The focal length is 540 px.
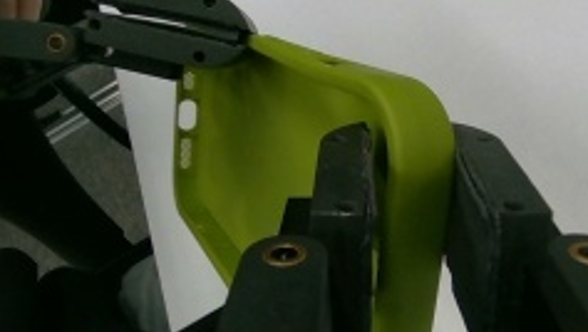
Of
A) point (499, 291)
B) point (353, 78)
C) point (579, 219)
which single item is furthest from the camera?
point (579, 219)

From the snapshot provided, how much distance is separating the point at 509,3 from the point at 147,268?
321mm

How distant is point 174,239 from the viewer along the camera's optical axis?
0.975ft

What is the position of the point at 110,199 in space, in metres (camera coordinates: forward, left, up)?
(1.246, 0.397, -0.071)

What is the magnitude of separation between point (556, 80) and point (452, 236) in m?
0.20

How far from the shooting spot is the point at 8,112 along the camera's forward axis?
1.428 feet

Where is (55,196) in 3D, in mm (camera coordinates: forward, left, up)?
(499, 205, -26)

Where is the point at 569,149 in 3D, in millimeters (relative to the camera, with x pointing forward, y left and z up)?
(233, -126, 7)

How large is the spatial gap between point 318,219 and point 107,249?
52.2 centimetres

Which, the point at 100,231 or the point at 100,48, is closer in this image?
the point at 100,48

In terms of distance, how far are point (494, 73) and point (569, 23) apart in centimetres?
4.8

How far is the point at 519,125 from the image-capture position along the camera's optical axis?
0.25 m

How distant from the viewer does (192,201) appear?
0.875 feet

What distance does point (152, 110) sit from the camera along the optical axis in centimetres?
35.5

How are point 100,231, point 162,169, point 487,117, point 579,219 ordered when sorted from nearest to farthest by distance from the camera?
point 579,219 → point 487,117 → point 162,169 → point 100,231

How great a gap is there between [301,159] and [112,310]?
0.874ft

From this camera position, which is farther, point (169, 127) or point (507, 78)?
point (169, 127)

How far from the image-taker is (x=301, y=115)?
0.17 metres

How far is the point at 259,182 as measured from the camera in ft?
0.68

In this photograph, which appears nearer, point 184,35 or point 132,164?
point 184,35

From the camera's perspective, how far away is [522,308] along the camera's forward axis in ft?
0.23

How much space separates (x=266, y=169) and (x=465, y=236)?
0.12 metres

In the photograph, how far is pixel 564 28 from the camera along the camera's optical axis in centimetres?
26.5
